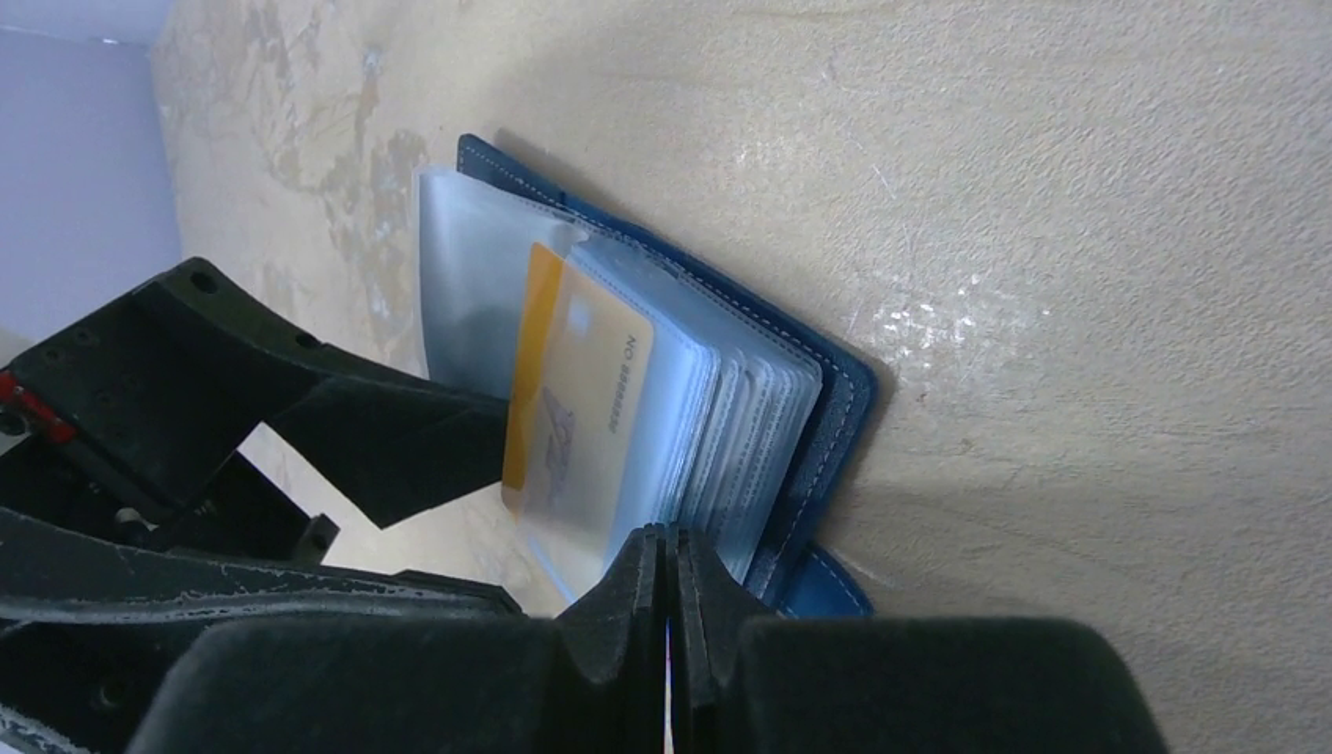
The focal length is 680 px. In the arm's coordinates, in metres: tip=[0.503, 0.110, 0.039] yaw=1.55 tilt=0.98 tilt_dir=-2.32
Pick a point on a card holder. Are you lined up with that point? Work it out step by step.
Card holder: at (797, 580)
Going straight down, the gripper lands at: (746, 524)
Error right in the picture ≈ 0.017 m
Error up in the picture ≈ -0.008 m
Picture right, in the arm's axes = (cos(yaw), sin(yaw)) = (cos(1.55), sin(1.55)) = (0.021, 1.000)
Picture up, in the arm's axes = (-sin(yaw), cos(yaw)) = (-1.000, 0.021)
Move = error right · picture right + error up · picture up = 0.017 · (0.021, 1.000) + (-0.008) · (-1.000, 0.021) = (0.008, 0.017) m
Target = tip + move = (0.503, 0.110) + (0.008, 0.017) = (0.511, 0.127) m
Distance to move = √(0.008² + 0.017²) = 0.019 m
Lined up (within 0.02 m)? 0.019 < 0.02, so yes
